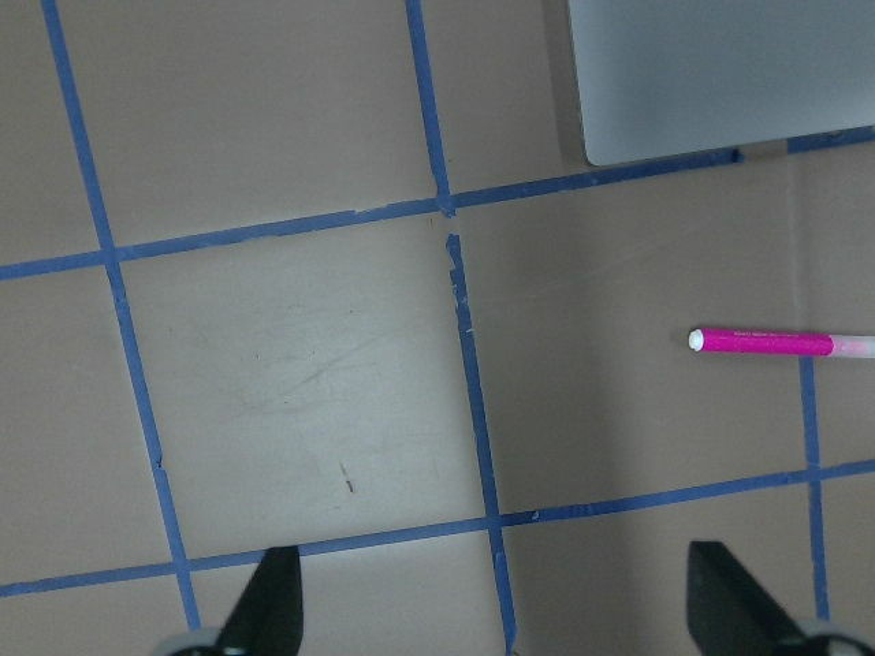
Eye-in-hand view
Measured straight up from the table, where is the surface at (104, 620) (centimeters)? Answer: 0.0 cm.
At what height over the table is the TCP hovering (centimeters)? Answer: 29.9 cm.
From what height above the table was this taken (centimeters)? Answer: 44.7 cm.
